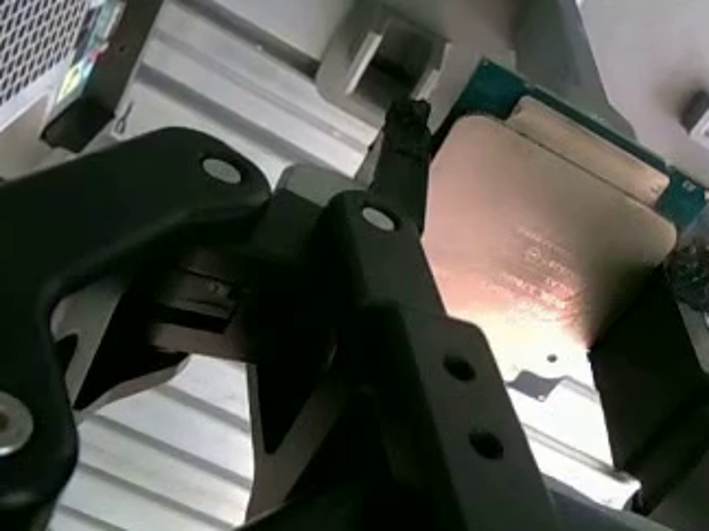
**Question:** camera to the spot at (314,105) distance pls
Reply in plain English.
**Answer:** About 38.7 centimeters from the camera.

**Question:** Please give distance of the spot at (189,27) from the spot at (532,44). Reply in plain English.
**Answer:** Close to 14.7 centimeters.

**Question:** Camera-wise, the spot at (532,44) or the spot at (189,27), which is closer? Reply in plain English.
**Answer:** Closer: the spot at (532,44)

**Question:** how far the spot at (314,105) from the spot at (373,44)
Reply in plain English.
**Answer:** My estimate is 6.9 centimeters.

